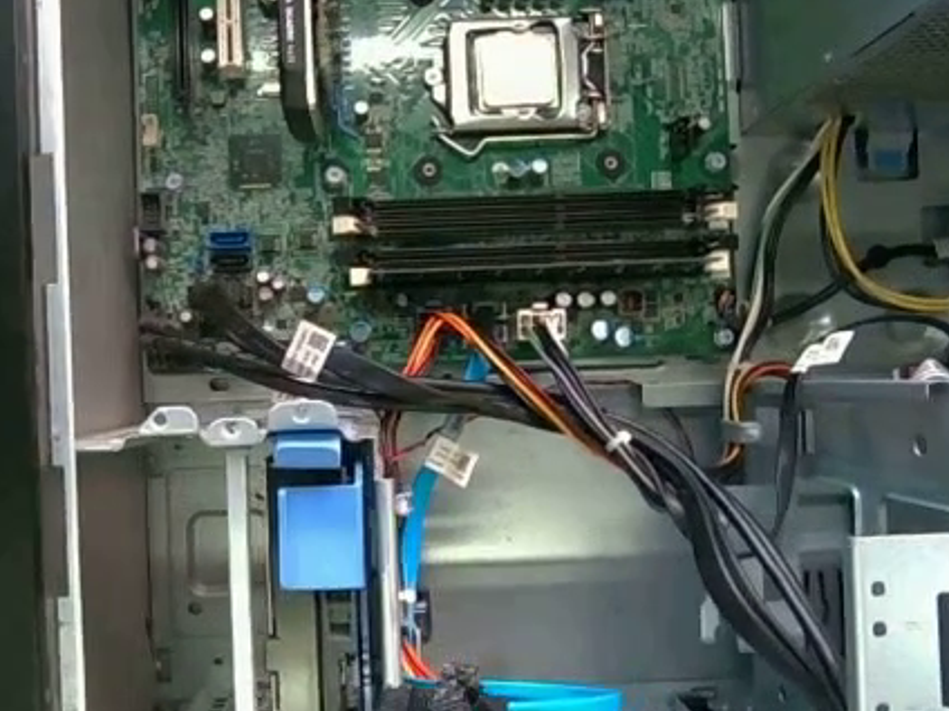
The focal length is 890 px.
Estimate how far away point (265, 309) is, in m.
0.363
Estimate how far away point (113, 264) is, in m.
0.323
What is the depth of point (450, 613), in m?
0.378
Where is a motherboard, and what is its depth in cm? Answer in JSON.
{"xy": [428, 54], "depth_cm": 36.4}
